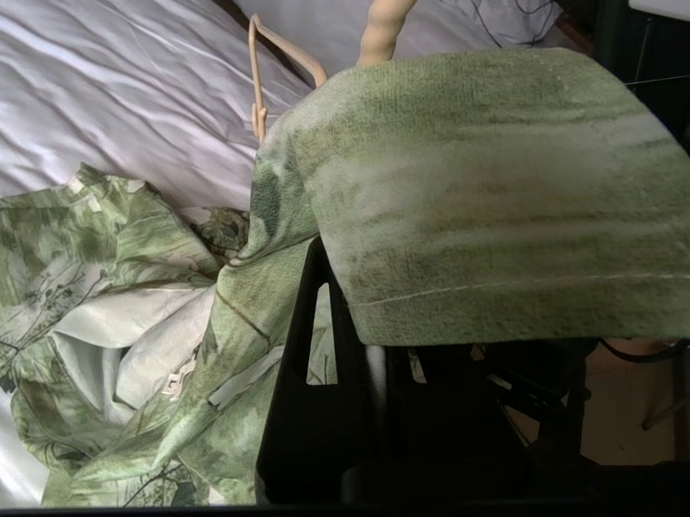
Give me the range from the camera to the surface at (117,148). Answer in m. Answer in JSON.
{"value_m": 0.481}
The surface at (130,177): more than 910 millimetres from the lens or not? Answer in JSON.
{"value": false}
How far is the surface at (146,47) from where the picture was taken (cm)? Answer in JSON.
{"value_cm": 58.7}
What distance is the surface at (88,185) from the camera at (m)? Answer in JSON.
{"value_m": 0.418}
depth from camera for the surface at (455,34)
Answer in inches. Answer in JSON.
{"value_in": 44.3}
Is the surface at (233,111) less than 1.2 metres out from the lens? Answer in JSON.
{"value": true}
